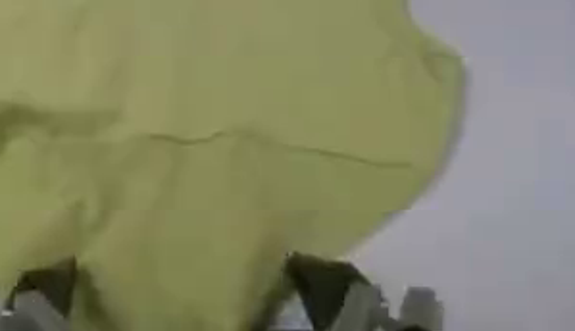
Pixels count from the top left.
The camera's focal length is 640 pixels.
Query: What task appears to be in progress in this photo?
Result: Handling or folding cloth
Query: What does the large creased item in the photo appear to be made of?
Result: It appears to be made of soft fabric.
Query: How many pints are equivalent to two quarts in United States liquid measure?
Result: Four pints
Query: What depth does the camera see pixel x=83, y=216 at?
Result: Around 24.4 cm
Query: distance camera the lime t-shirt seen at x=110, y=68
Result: Around 34.1 cm
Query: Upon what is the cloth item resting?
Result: On a pale, flat surface
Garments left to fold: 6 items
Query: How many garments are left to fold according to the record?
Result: There are 6 garments left to fold.
